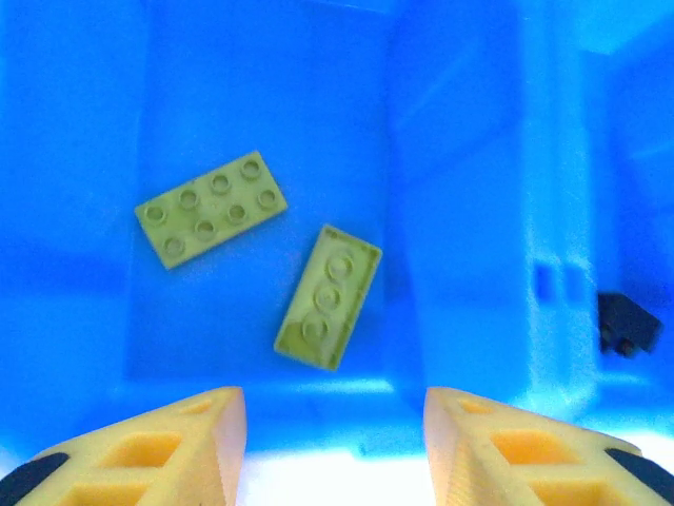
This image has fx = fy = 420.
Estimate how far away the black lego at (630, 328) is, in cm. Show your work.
Physical size ~ 3.0 cm
Edge pixels: (630, 298), (630, 356)
Size in pixels = 356 - 298 = 58 px
Depth = focal length * physical size / size in pixels = 420 * 3.0 / 58 = 21.7 cm
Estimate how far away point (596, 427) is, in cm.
18.5
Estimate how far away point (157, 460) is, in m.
0.072
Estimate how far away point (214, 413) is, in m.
0.076
